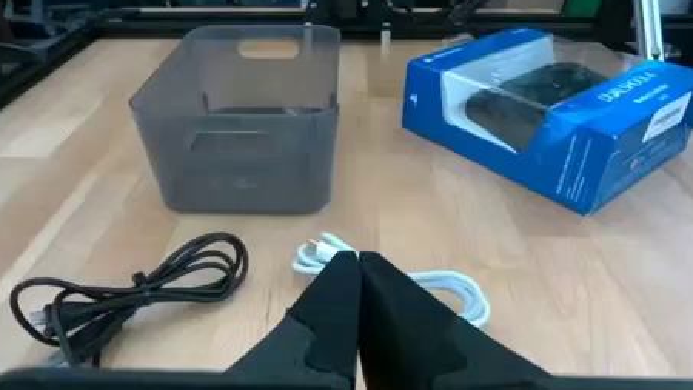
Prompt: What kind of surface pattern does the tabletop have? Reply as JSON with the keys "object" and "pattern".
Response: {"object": "tabletop", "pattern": "wood grain"}

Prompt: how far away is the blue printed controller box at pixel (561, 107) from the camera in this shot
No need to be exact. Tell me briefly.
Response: I'd estimate 0.37 m.

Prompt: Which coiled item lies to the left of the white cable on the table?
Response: A black cable

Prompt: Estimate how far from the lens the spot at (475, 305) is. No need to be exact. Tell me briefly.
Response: The camera is 0.28 m from the spot at (475, 305).

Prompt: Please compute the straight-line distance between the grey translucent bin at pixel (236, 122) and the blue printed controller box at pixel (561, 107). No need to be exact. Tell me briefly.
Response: 0.23 m

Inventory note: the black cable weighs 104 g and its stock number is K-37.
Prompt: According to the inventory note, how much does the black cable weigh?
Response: 104 g

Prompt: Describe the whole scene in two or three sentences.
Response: A light wooden tabletop holds a grey translucent bin, a blue box with a clear window, a bundled black cable and a coiled white cable. The bin and box sit towards the back, with the cables nearer the camera. Dark gripper fingers reach in from the bottom edge.

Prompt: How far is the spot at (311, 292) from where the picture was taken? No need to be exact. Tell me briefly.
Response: 0.08 m.

